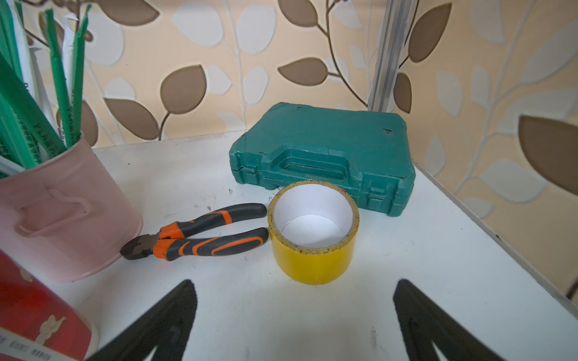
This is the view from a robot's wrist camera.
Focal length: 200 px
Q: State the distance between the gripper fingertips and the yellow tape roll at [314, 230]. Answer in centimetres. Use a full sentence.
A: The distance from the fingertips to the yellow tape roll at [314, 230] is 14.4 cm.
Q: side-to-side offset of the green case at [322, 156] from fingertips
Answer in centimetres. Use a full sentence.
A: Laterally, the green case at [322, 156] lies away from the gripper tips by 3.7 cm to the right.
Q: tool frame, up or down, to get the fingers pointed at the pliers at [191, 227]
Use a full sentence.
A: In the gripper's frame, the vertical direction toward the pliers at [191, 227] is down.
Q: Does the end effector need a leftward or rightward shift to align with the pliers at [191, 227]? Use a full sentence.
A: In the photo, the pliers at [191, 227] is found to the left of the gripper.
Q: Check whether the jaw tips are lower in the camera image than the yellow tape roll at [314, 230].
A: Yes.
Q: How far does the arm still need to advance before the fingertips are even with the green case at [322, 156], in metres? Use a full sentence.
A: Along the gripper's pointing direction, the green case at [322, 156] lies ahead of the fingertips by 0.192 m.
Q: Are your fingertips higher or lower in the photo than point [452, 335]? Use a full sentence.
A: In the photo, the fingertips appear higher than point [452, 335].
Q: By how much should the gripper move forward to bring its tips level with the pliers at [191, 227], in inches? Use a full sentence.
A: The approach-axis offset between the TCP and the pliers at [191, 227] is 4.7 in.
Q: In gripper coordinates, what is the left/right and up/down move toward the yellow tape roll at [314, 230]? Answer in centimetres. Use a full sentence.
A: The in-plane displacement from the gripper axis to the yellow tape roll at [314, 230] amounts to 2.4 cm to the right and 7.0 cm down.
